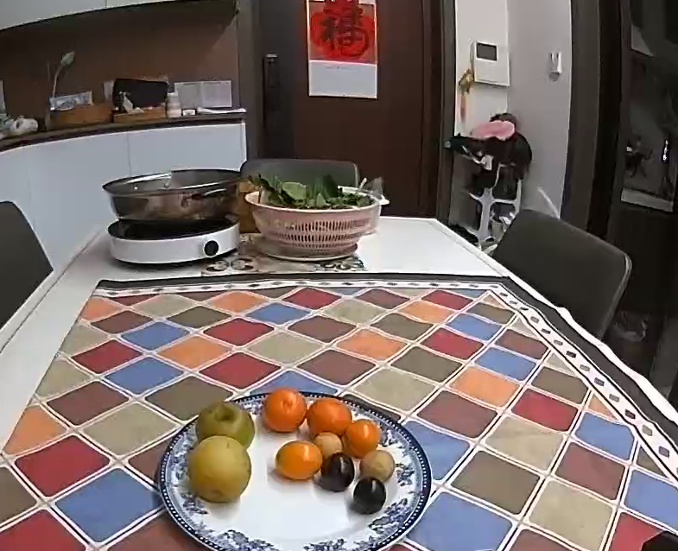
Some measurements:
### The point at (562, 32) and the blue-rimmed plate @ (293, 548): distance in cm?
222.6

### Check whether the distance from the camera to the point at (302, 384) is below 30 cm. (yes/no)
No.

### How much distance separates the camera from the blue-rimmed plate @ (293, 548) in cm?
32.1

### Is the point at (562, 32) more remote from the camera than the point at (217, 443)? (yes/no)
Yes.

### What depth does the camera see the point at (302, 489) at in cm?
39.2

